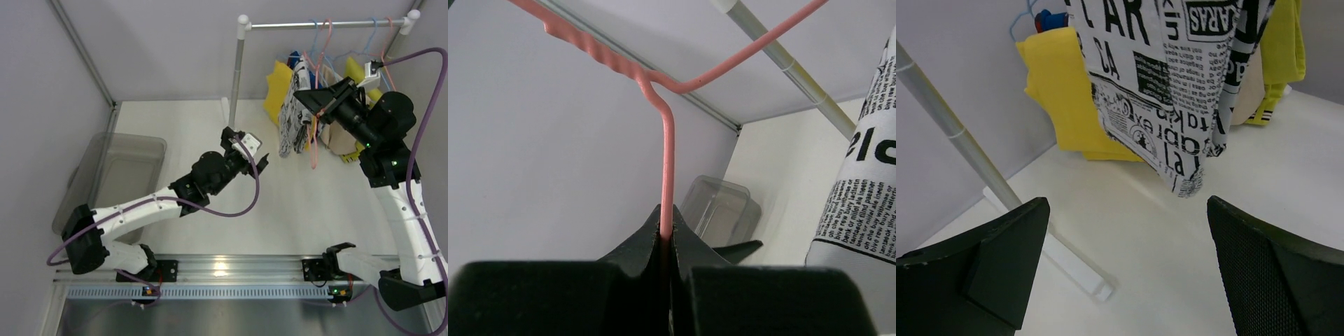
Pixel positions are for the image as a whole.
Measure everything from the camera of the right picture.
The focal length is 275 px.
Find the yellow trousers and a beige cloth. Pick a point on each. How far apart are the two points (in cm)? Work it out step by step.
Yellow trousers: pixel (1061, 98), depth ~ 47.1 cm
Beige cloth: pixel (1249, 98), depth ~ 49.7 cm
Gap in the image plane ~ 33.9 cm
Depth gap = 49.7 - 47.1 = 2.6 cm
Straight-line distance = sqrt(gap in the image plane**2 + depth gap**2) = sqrt(33.9**2 + 2.6**2) = 34.0 cm
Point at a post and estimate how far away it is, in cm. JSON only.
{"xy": [952, 133], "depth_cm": 31.4}
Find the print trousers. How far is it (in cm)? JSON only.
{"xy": [1176, 91], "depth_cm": 24.2}
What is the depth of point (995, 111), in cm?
56.2
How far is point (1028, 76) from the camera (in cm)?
46.7
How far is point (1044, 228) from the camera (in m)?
0.145
